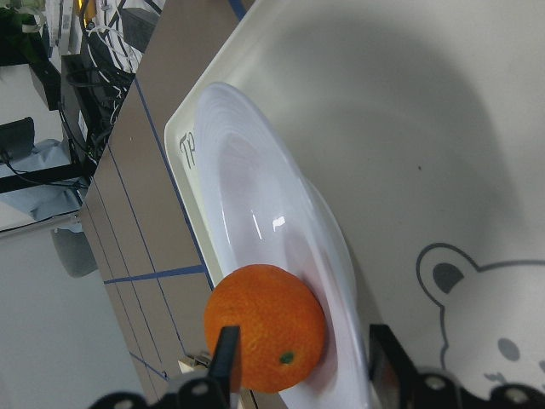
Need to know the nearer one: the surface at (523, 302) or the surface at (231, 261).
surface at (523, 302)

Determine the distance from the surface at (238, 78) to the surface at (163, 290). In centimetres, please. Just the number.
47.1

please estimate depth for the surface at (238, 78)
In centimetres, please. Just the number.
27.9

